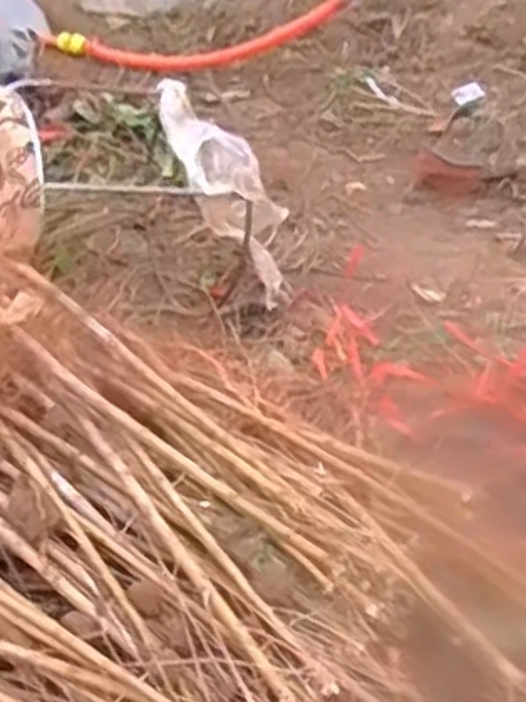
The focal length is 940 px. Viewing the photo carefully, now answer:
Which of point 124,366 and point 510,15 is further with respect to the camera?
point 510,15

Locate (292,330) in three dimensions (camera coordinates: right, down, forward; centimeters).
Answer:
(4.5, -2.9, 144.6)

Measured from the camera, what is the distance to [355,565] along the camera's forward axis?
0.882m

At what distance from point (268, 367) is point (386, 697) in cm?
62.5

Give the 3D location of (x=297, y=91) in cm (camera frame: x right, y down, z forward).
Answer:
(7.6, -55.8, 211.4)

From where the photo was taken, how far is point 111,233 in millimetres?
1647

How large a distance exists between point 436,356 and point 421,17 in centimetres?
118.8

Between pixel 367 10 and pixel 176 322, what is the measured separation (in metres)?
1.246

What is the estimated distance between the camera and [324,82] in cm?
215.9

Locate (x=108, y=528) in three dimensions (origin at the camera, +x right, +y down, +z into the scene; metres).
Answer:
(-0.153, 0.175, 0.915)

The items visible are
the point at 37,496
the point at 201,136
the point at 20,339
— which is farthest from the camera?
the point at 201,136

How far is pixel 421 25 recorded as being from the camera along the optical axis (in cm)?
226.6

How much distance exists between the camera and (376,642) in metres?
0.870

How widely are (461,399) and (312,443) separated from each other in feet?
1.081

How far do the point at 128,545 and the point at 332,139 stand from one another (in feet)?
4.062

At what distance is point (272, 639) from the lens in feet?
2.730

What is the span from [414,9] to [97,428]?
1.674m

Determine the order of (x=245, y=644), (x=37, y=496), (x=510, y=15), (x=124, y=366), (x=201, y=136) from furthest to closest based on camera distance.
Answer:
1. (x=510, y=15)
2. (x=201, y=136)
3. (x=124, y=366)
4. (x=37, y=496)
5. (x=245, y=644)

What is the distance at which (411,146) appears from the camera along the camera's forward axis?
6.370 feet

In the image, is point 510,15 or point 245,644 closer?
point 245,644

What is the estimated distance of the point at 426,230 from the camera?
68.14 inches

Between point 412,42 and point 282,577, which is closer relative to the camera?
point 282,577

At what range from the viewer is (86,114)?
1.909 m
